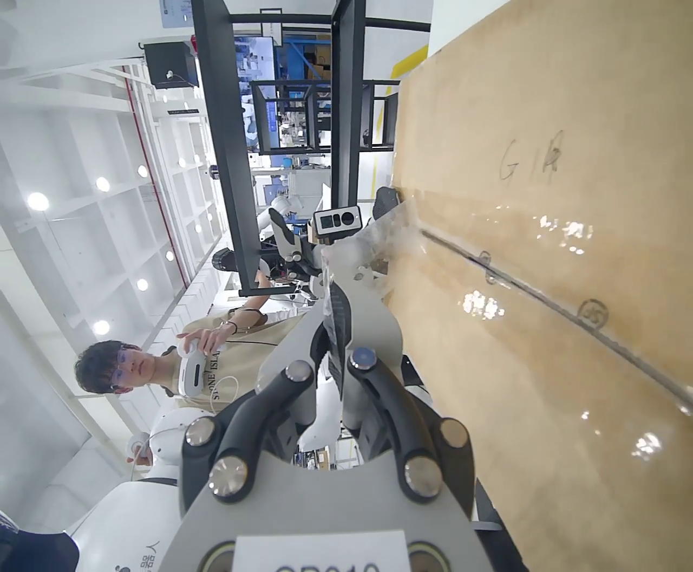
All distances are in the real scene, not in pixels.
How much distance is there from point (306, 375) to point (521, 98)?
138mm

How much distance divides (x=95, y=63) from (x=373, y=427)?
15.490 ft

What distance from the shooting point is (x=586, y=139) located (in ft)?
0.260

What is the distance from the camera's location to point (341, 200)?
90.8 centimetres

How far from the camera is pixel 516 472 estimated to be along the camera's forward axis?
4.86 inches

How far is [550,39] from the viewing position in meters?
0.083

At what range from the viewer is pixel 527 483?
0.117 meters

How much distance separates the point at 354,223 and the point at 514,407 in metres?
0.273

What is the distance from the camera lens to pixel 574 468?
94mm

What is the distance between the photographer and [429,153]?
0.603 ft

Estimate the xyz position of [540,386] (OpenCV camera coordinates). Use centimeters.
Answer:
(8.7, 4.3, 11.0)

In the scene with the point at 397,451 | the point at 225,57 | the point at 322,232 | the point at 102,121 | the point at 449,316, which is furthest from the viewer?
the point at 102,121

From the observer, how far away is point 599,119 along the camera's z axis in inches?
2.91

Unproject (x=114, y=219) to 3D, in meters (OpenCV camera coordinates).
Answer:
(-3.508, -1.059, 3.958)

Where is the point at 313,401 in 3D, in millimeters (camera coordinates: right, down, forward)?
(-8, 37, 85)

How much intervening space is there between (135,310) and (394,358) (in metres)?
5.474

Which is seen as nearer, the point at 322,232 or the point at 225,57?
the point at 322,232

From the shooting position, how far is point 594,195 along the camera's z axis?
8.0 centimetres

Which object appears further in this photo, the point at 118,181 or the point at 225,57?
the point at 118,181

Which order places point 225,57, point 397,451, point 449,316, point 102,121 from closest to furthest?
point 397,451 < point 449,316 < point 225,57 < point 102,121

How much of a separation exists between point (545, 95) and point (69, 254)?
503.3 cm

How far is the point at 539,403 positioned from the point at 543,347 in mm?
25

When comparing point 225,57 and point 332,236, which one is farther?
point 225,57
